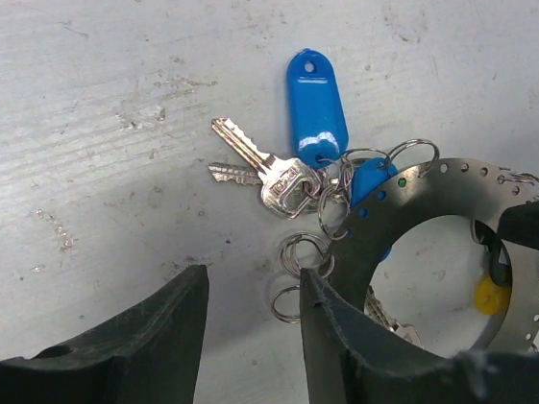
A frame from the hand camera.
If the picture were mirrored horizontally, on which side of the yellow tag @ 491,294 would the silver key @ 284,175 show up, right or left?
right
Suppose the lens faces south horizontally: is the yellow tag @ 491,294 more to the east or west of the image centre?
west
